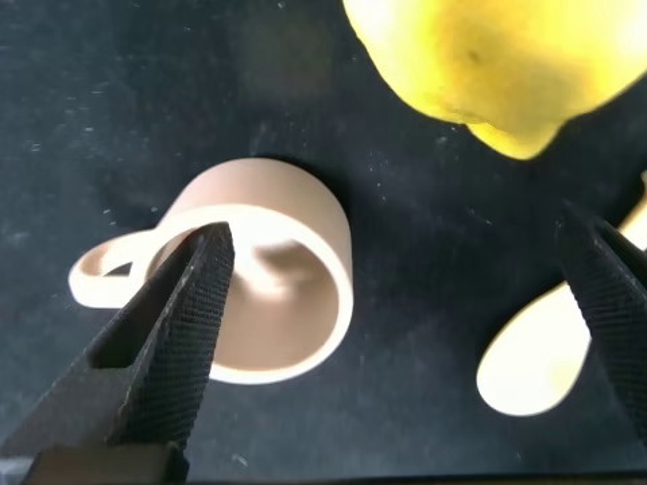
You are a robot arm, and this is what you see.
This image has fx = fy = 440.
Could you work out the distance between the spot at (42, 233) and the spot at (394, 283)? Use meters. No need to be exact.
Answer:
0.12 m
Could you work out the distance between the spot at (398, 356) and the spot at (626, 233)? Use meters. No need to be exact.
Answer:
0.09 m
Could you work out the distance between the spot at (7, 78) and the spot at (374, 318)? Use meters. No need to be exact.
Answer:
0.13 m
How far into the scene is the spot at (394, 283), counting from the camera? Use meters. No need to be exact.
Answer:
0.15 m
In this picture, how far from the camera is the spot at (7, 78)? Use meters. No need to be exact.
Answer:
0.12 m
